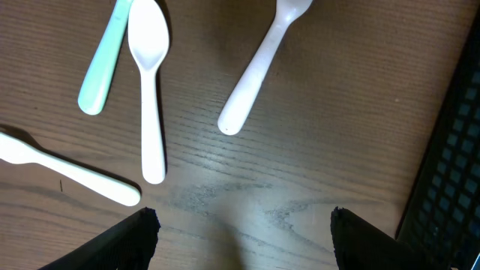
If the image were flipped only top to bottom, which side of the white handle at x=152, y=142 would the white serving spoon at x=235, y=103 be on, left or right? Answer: Right
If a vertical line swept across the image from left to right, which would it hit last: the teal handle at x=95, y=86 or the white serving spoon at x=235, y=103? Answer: The white serving spoon
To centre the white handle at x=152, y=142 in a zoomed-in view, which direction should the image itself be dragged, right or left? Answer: Right
